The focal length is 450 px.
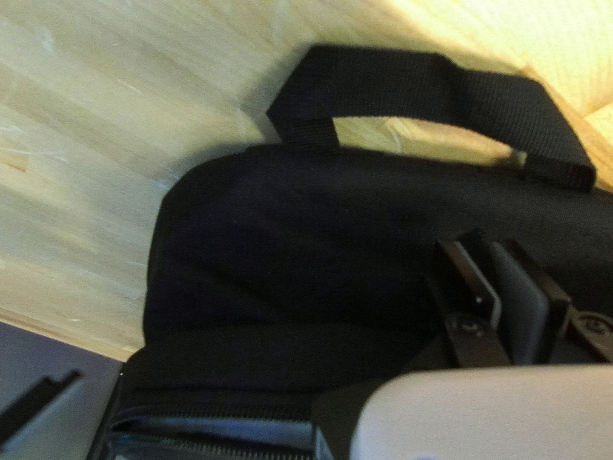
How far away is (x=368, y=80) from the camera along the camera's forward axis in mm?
157

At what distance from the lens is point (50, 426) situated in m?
0.714

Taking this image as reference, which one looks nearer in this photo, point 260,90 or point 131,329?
point 260,90

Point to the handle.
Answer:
(406, 81)

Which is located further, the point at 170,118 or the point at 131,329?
the point at 131,329

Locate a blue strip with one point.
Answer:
(262, 432)

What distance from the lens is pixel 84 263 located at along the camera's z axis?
0.358 metres

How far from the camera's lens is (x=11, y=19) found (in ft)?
0.572

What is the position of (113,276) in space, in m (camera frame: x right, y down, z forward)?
(-0.161, 0.039, 0.370)

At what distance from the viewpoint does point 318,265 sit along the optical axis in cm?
18.1

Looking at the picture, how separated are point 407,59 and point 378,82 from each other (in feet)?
0.039

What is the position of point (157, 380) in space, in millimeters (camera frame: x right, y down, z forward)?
(-53, 54, 157)

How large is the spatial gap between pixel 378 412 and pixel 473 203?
12.4 centimetres

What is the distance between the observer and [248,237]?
181mm

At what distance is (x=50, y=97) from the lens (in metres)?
0.207

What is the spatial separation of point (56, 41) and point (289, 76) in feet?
0.314

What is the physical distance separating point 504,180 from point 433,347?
97 millimetres

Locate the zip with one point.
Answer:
[214,414]

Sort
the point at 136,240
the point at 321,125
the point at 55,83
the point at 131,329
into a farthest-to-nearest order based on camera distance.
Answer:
1. the point at 131,329
2. the point at 136,240
3. the point at 55,83
4. the point at 321,125

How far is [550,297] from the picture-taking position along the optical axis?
12.1 centimetres
